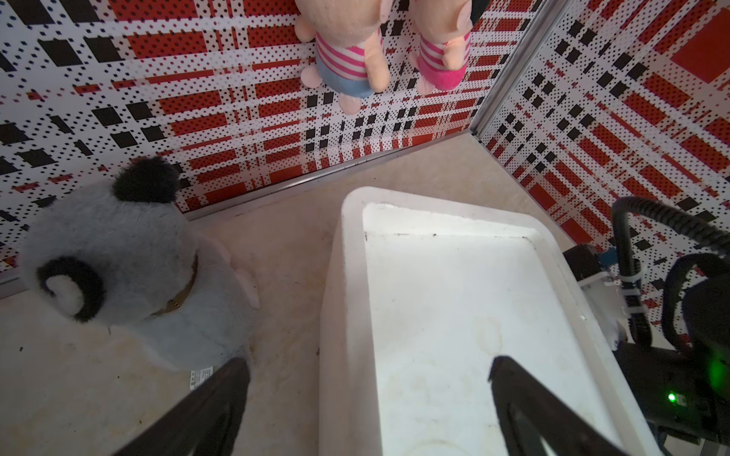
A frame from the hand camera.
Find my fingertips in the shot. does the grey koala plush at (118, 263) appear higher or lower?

higher

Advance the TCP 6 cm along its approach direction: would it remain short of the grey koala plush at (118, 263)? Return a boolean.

true

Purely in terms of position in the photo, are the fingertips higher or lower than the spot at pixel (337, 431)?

higher

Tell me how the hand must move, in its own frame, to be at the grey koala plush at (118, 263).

left 18.8 cm, down 2.2 cm, forward 9.7 cm

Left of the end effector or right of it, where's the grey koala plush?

left

